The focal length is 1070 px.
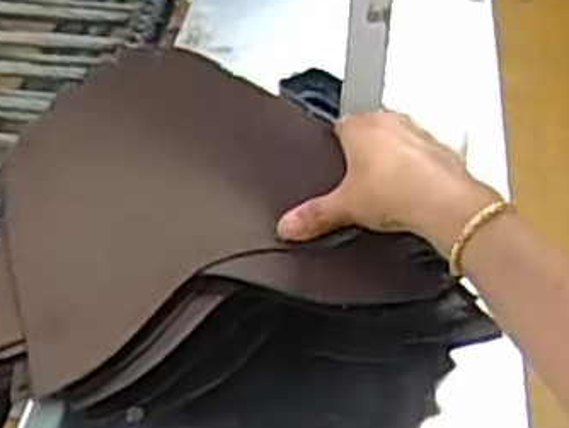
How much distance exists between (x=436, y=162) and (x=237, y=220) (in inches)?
6.10

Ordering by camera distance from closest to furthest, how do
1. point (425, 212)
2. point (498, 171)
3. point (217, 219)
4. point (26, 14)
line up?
point (425, 212)
point (217, 219)
point (26, 14)
point (498, 171)

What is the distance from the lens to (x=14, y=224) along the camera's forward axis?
69.4cm

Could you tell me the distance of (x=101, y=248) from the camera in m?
0.70

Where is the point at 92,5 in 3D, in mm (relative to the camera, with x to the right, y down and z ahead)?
(-189, -205, 1048)

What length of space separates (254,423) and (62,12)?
0.57 m

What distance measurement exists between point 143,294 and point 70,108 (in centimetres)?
13.1

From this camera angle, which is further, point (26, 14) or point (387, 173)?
point (26, 14)

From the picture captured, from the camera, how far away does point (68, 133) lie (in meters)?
0.67

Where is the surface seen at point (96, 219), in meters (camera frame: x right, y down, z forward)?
(-0.122, 0.003, 0.689)

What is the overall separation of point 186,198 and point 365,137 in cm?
14.4

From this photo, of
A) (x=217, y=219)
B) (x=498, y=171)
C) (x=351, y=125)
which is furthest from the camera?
(x=498, y=171)

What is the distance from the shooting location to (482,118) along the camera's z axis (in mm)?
1356

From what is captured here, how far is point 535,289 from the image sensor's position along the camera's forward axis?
1.694 ft

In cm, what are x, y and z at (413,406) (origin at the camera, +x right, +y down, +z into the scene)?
(7.8, 11.7, 65.1)

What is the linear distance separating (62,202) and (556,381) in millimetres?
337

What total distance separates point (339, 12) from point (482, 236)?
1.821 feet

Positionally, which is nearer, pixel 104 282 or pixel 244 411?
pixel 244 411

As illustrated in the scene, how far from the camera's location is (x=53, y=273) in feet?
2.29

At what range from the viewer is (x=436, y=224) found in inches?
21.32

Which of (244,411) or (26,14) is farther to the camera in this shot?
(26,14)

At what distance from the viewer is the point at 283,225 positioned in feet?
2.09

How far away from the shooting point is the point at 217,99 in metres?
0.67
